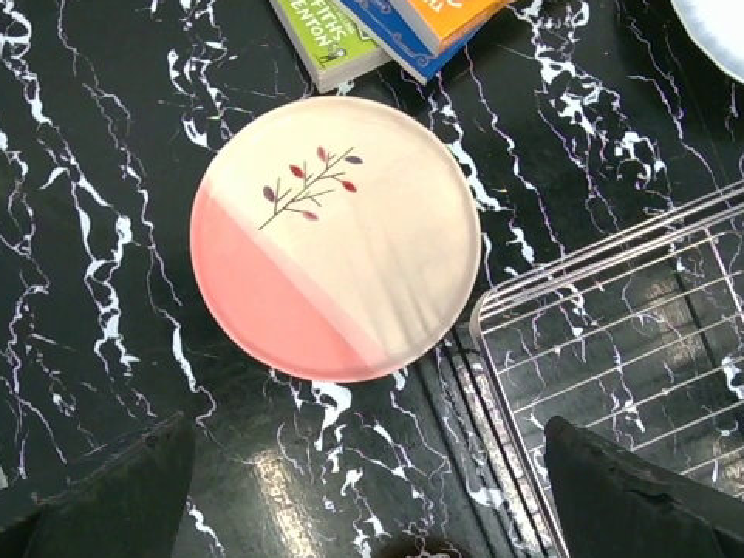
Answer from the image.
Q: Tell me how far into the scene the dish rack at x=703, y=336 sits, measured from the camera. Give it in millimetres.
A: about 466 mm
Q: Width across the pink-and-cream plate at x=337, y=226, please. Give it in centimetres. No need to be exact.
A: about 21 cm
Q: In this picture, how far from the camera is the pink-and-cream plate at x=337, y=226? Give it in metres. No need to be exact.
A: about 0.44 m
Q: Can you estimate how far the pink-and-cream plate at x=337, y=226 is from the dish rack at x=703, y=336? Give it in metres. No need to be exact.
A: about 0.29 m
